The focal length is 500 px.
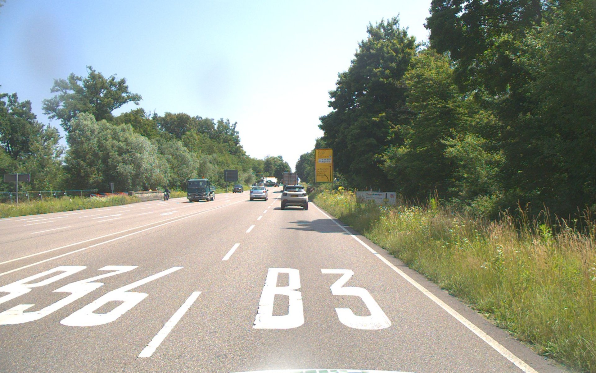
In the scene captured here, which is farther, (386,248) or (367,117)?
(367,117)

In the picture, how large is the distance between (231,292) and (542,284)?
4154 mm

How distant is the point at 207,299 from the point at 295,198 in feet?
81.1

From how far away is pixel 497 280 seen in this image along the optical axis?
7119 mm

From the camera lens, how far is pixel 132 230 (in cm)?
1721

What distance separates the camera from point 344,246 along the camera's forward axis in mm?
12914

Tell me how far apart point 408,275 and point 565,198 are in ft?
46.6

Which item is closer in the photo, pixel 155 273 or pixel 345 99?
pixel 155 273

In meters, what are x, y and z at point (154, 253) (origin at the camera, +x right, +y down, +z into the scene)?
(-3.24, 1.46, 10.95)

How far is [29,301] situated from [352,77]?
49.7m

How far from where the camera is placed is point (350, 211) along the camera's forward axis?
23.0 meters

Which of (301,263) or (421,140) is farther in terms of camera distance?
(421,140)

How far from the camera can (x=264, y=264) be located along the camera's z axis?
9925mm

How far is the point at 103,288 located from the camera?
24.0ft

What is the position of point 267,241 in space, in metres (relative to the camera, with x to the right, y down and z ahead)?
(-0.95, 1.50, 13.58)

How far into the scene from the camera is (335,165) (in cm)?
5915

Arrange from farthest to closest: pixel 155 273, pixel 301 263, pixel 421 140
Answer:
pixel 421 140 > pixel 301 263 > pixel 155 273

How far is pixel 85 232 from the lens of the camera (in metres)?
16.9

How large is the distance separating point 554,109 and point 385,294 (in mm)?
11360

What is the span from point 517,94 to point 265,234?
12.9 m

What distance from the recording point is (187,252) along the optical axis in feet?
36.8

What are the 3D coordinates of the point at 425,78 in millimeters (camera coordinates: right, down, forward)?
(8750, -7177, 35872)

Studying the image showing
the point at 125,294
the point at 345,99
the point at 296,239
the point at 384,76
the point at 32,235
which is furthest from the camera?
the point at 345,99
